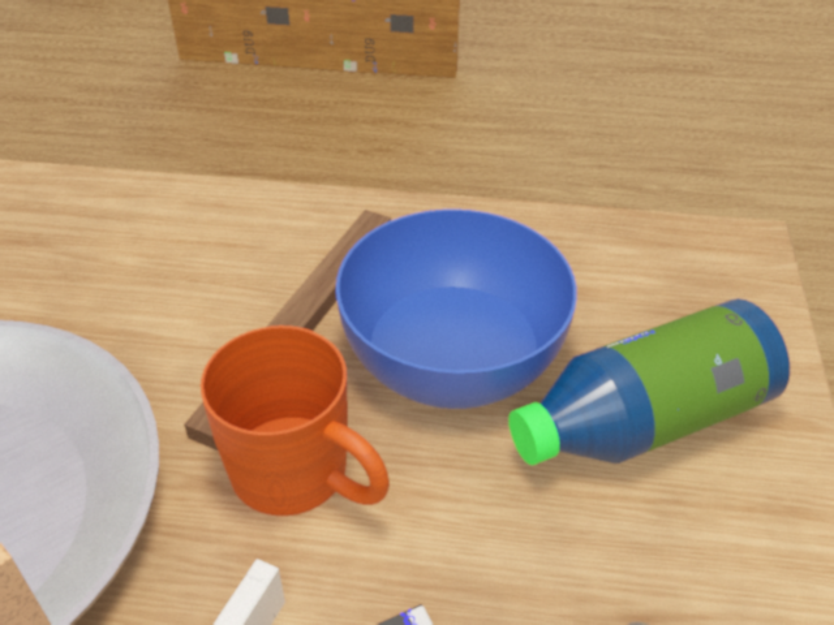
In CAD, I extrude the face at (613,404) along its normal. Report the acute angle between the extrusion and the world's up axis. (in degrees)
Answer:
44
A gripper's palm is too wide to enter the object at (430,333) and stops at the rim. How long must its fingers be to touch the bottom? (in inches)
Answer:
2.0
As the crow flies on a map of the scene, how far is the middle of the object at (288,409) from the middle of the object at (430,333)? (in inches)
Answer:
5.1
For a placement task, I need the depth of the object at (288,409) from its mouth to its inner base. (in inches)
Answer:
2.8
